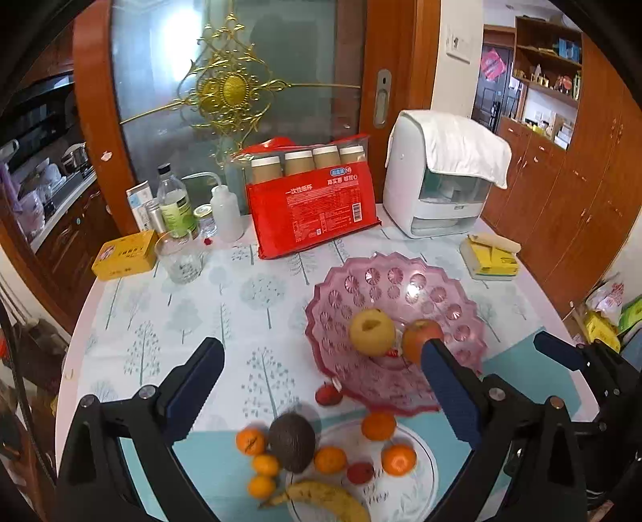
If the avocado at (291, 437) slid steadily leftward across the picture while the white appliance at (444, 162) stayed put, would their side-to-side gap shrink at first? no
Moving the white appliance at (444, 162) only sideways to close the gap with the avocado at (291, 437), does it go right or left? left
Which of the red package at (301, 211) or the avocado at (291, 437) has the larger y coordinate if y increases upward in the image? the red package
